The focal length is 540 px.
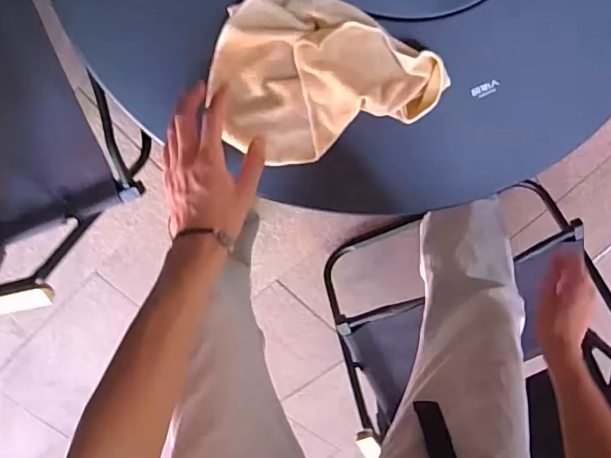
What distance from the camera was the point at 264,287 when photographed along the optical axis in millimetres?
1249

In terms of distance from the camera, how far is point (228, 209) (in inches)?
19.55

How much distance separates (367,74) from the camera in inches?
21.60

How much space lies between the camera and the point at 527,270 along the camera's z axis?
0.866 metres

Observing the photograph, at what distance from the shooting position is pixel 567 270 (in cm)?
59.5

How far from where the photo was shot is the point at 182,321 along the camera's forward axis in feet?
1.428

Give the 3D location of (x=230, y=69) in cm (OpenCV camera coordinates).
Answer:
(-7.8, -16.2, 52.8)

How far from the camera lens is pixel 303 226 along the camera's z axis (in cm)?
117.0

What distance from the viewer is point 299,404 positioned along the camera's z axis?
136.1 cm

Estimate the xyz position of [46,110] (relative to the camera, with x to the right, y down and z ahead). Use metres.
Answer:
(-0.393, -0.172, 0.725)

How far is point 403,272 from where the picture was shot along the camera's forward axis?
3.933 ft

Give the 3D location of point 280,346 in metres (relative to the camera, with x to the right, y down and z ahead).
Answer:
(-0.062, 0.292, 1.307)
